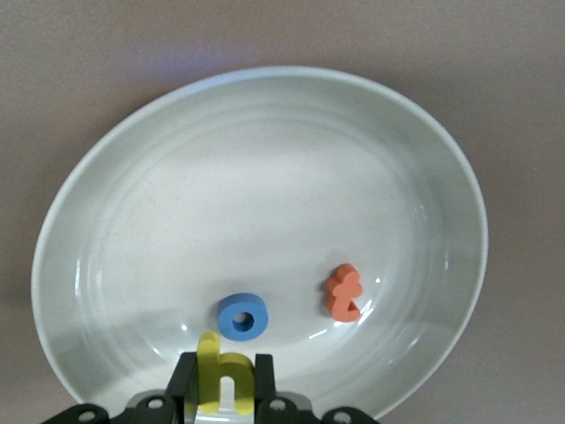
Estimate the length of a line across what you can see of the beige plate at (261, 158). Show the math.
Real span: about 18.4 cm
Edge pixels: (38, 238), (488, 244)
Span in the image = sqrt((488 - 38)^2 + (244 - 238)^2) = 450 px
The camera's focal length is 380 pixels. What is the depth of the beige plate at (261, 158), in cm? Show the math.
Depth = focal length * real span / span in the image = 380 * 18.4 / 450 = 15.5 cm
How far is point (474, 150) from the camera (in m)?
0.176
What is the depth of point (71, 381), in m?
0.167
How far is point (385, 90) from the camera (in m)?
0.130
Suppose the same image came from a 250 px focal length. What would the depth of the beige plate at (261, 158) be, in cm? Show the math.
Depth = focal length * real span / span in the image = 250 * 18.4 / 450 = 10.2 cm
